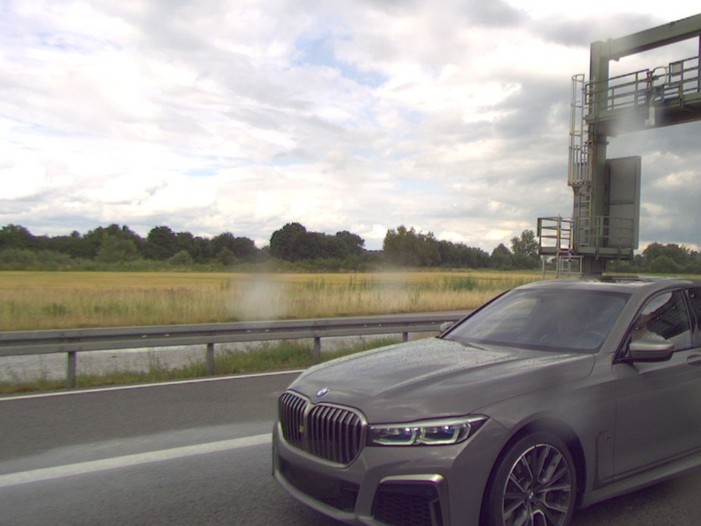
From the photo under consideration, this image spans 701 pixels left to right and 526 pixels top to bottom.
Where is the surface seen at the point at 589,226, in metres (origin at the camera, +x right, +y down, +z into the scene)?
(8.21, -1.20, 22.07)

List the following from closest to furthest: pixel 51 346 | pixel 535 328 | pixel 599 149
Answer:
pixel 535 328
pixel 51 346
pixel 599 149

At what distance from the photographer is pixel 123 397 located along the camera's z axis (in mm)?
8271

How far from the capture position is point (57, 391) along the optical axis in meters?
8.75

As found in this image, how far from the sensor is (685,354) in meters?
4.26

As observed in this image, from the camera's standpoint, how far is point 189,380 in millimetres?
9509

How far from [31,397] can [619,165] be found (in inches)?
764

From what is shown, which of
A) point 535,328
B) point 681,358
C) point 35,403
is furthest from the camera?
point 35,403

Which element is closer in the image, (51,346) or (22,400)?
(22,400)

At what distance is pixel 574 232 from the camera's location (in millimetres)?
20967

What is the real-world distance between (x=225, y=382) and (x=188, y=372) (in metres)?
1.69

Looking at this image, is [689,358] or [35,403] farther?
[35,403]

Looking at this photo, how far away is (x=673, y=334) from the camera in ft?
15.5

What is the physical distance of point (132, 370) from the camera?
11.4 metres

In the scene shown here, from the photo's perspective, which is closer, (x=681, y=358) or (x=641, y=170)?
(x=681, y=358)

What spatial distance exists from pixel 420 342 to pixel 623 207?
62.7 feet

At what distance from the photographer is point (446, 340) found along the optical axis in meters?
4.78

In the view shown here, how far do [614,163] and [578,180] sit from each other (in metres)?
1.88

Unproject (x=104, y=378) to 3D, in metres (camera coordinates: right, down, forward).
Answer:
(-3.60, 1.66, 10.26)

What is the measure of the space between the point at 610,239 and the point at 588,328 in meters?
18.1

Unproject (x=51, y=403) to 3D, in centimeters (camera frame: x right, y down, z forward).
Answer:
(-334, 154, 791)

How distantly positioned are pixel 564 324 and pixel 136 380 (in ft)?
20.5

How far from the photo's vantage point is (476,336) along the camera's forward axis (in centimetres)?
483
